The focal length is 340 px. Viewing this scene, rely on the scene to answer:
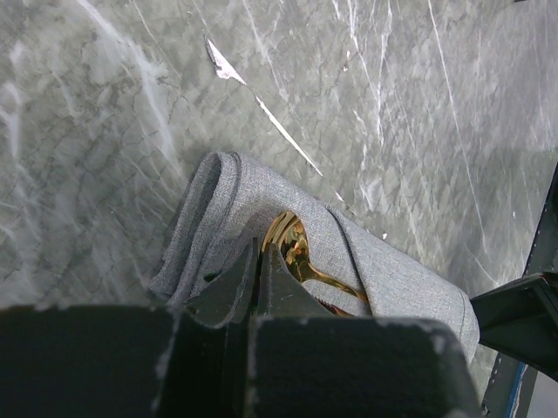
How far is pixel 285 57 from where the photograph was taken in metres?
0.195

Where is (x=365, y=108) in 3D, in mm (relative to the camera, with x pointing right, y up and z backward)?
(61, 72, -237)

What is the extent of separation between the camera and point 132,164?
0.485 ft

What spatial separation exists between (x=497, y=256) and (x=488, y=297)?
0.431 feet

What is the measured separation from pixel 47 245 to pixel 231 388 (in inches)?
4.23

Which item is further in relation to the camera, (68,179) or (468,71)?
(468,71)

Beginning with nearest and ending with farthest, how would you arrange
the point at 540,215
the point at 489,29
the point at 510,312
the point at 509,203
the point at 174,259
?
the point at 174,259
the point at 510,312
the point at 489,29
the point at 509,203
the point at 540,215

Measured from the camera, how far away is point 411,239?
27.4cm

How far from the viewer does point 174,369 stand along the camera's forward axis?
3.8cm

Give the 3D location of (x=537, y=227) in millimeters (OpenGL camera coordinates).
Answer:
(346, -22, -450)

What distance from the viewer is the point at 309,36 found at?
0.205 meters

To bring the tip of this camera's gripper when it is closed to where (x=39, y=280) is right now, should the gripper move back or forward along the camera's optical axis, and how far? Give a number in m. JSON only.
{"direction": "back", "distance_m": 0.020}

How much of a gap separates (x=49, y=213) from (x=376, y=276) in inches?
6.79

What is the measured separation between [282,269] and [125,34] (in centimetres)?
12.1

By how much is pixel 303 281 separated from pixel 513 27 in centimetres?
40.7

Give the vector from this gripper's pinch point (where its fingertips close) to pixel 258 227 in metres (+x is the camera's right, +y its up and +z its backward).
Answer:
(-0.003, 0.010, -0.017)

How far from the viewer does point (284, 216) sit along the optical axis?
16.0 centimetres

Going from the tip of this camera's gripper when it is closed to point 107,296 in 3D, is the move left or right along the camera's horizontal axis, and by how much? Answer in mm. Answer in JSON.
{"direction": "left", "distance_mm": 66}

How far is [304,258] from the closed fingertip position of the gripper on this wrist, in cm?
3.3

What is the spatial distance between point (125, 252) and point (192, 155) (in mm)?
54

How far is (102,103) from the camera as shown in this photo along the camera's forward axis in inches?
5.52

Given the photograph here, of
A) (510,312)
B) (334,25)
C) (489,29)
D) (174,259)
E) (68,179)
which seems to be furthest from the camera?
(489,29)

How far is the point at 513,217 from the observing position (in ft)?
1.300

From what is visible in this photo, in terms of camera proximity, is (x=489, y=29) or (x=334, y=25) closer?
(x=334, y=25)

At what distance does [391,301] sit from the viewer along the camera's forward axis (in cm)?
21.8

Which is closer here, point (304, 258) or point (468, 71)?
point (304, 258)

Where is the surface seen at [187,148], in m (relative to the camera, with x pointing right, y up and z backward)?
(-0.043, 0.030, -0.162)
